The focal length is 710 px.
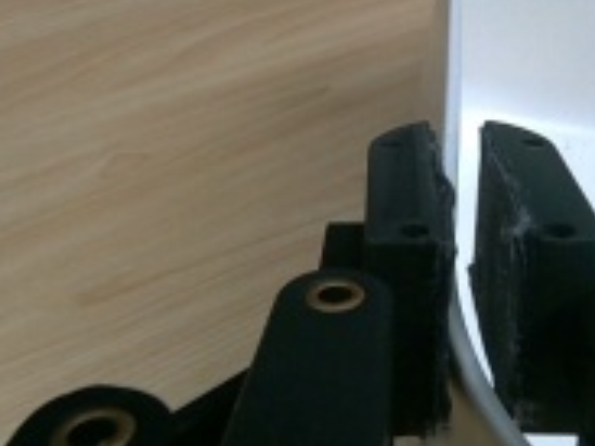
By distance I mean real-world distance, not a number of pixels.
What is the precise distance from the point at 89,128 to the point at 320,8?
149mm

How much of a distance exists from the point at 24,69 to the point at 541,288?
32.1cm

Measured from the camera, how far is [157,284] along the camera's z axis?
0.263 metres

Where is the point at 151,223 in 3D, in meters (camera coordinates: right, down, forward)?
(-0.055, -0.001, 0.283)

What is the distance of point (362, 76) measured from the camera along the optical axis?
34.9cm

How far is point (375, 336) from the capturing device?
0.066 meters

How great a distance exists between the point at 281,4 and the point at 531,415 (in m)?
0.344

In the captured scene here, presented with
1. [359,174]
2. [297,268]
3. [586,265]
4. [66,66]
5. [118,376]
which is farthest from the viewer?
[66,66]

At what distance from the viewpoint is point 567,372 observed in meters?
0.079

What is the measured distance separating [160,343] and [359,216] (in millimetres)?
90

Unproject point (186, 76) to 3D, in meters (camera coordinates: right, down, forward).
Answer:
(-0.052, -0.071, 0.345)

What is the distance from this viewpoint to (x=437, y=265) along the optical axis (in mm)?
77

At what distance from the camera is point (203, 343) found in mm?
247

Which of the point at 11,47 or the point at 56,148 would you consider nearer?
the point at 56,148

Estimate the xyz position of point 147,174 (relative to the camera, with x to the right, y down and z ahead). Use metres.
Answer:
(-0.060, -0.021, 0.301)

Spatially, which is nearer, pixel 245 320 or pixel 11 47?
pixel 245 320

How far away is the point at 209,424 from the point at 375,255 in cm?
2.4

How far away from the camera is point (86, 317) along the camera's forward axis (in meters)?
0.254

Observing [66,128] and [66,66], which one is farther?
[66,66]

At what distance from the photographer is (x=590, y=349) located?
7.3 cm

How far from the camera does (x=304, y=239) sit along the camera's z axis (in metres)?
0.277

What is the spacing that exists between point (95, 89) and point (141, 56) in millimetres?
31

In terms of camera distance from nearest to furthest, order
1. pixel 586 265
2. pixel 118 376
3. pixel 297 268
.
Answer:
pixel 586 265 → pixel 118 376 → pixel 297 268
